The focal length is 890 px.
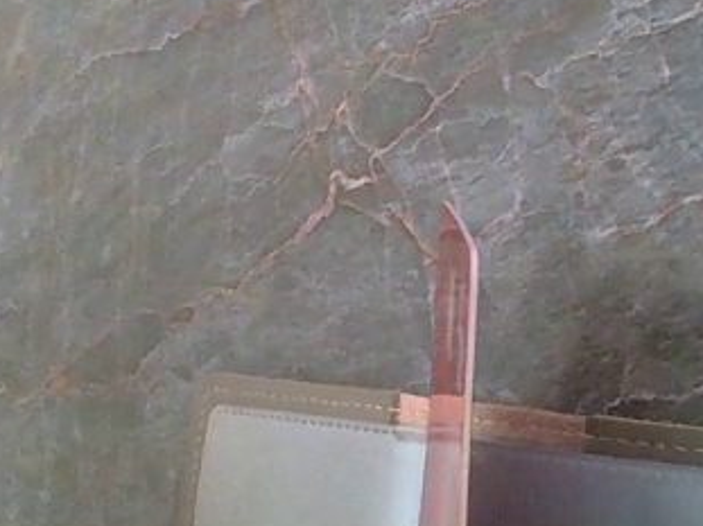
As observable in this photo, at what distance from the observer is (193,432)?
0.677 ft

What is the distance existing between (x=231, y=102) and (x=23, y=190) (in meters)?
0.12

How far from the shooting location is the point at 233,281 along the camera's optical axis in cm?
20.6

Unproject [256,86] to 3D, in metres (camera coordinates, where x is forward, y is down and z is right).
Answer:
(0.215, -0.042, -0.022)

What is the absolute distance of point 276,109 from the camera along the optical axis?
20.6cm

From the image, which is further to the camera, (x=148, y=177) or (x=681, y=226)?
(x=148, y=177)

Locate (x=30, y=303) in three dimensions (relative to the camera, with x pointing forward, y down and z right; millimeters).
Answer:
(289, 13, -99)

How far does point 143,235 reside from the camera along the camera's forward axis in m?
0.24

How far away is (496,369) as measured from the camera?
0.14 metres

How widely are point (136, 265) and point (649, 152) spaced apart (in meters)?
0.15

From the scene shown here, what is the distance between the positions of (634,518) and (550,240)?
48 mm

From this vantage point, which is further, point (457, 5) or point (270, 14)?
point (270, 14)

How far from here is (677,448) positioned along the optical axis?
11.6 centimetres

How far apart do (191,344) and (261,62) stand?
0.07 m

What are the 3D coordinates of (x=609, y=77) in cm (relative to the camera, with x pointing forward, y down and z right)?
(13.7, -2.9, 4.1)

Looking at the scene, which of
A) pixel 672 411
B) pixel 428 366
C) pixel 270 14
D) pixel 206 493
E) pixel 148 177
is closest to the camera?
pixel 672 411

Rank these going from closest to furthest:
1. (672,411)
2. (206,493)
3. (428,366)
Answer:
(672,411) → (428,366) → (206,493)

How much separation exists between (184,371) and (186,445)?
18 mm

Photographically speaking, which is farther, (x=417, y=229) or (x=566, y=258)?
(x=417, y=229)

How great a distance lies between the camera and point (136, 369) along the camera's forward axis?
0.23m

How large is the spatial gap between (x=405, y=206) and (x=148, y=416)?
0.10 m

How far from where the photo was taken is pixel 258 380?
0.628 feet

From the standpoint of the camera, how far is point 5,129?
1.103 ft
